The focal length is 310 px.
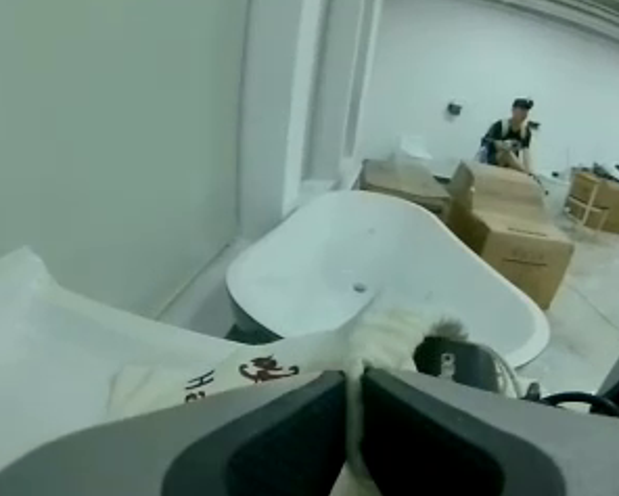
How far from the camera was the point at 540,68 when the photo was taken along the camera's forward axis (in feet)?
9.55

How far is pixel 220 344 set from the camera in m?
0.25

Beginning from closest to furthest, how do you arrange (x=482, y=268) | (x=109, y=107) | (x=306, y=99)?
1. (x=109, y=107)
2. (x=482, y=268)
3. (x=306, y=99)

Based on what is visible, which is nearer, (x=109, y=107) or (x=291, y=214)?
(x=109, y=107)

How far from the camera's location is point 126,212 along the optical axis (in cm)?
59.8

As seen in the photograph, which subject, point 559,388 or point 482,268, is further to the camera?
point 559,388

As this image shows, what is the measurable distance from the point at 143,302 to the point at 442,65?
4015 millimetres

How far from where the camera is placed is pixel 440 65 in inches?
129.03

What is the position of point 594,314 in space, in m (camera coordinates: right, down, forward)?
(1.745, 0.474, 1.503)

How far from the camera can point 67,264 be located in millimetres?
476

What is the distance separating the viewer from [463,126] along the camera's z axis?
351.5 cm

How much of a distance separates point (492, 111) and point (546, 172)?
114.0 cm

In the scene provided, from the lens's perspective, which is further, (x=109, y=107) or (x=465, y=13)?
(x=465, y=13)

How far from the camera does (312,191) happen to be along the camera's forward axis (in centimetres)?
181.5

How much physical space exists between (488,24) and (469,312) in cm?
392.2

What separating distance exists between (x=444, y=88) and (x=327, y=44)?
96.39 inches

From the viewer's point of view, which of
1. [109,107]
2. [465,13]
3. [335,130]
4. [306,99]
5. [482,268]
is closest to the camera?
[109,107]

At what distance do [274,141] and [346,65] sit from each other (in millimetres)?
1079

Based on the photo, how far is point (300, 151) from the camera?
1151 millimetres

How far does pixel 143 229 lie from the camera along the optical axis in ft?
2.16

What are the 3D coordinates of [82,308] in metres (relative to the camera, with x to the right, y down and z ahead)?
(-0.212, 0.060, 0.271)

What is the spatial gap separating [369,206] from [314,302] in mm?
556

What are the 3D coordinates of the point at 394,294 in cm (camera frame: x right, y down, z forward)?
(38.2, 21.6, 141.2)
